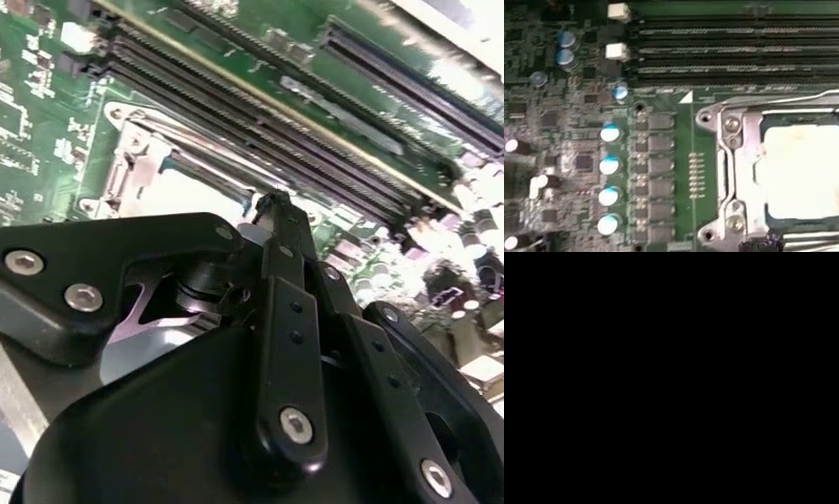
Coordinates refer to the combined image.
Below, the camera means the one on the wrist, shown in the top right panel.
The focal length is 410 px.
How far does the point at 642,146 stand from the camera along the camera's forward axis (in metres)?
0.20

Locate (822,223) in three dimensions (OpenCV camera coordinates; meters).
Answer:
(0.071, 0.046, 0.187)

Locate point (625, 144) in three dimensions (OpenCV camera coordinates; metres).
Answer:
(-0.022, 0.009, 0.205)

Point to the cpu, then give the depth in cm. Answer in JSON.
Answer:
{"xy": [802, 172], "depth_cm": 18.8}

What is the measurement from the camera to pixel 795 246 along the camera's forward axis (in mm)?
189

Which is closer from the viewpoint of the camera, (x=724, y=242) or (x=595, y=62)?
(x=724, y=242)

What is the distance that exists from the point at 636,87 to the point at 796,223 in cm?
10.2

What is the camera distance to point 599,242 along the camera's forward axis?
0.654ft

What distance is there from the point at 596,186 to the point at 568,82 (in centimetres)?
5.4

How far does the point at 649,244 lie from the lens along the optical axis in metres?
0.20

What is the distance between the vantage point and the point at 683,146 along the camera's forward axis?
8.00 inches

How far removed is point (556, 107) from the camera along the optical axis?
8.32 inches

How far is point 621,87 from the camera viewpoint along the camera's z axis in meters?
0.20

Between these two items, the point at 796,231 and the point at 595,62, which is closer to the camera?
the point at 796,231

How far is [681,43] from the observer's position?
0.21 m

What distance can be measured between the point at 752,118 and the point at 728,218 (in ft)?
0.16

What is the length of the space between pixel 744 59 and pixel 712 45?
0.71 inches
